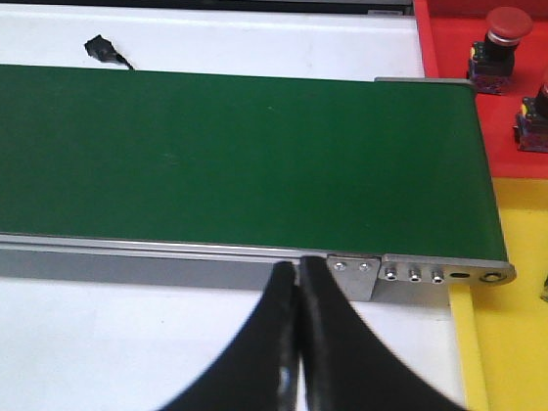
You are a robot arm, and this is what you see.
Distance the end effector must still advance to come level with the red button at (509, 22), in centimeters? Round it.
33
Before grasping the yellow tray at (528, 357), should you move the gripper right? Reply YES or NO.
YES
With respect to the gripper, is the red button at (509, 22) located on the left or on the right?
right
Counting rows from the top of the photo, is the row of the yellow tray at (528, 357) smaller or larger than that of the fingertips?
larger
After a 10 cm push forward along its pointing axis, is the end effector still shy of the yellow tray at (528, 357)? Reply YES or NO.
YES
